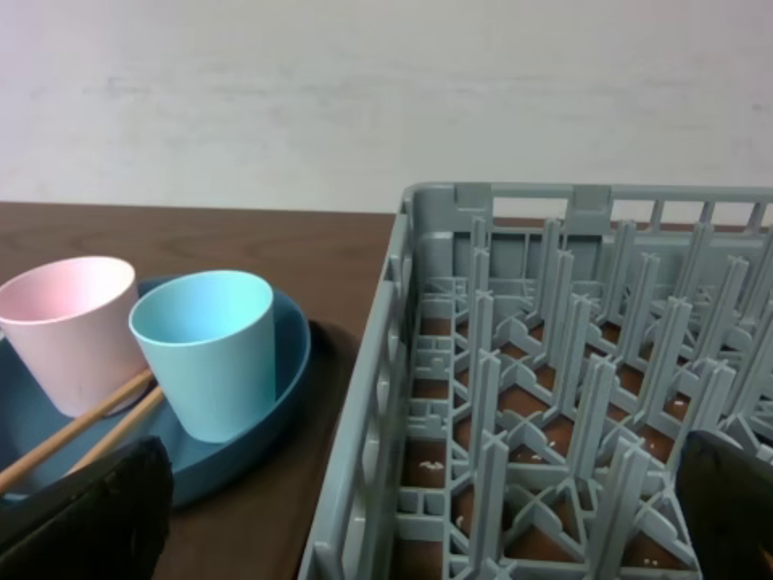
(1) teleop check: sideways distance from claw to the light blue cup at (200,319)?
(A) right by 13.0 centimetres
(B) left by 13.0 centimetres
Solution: (B)
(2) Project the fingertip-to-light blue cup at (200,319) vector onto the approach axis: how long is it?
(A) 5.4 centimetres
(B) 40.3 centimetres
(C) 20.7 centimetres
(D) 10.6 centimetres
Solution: (C)
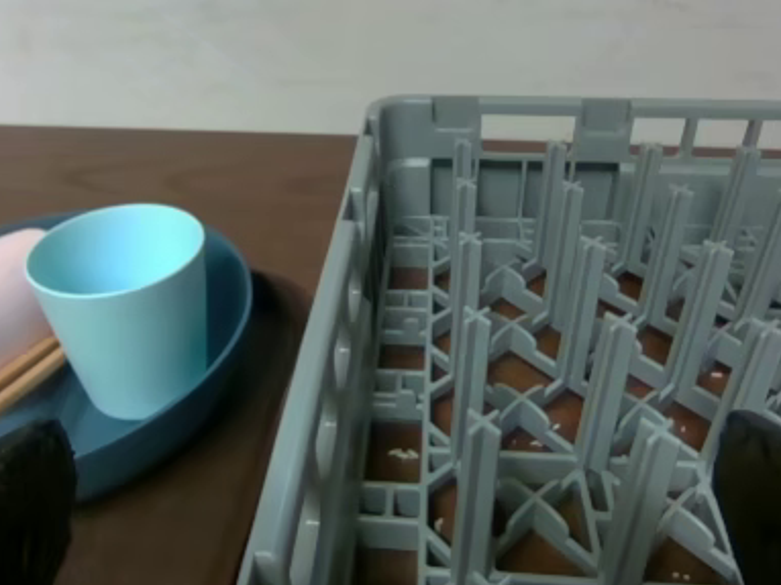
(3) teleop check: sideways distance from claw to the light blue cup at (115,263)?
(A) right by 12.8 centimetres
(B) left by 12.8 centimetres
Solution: (B)
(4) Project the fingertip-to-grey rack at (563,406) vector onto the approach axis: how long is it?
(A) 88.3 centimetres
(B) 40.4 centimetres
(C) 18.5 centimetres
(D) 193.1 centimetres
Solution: (C)
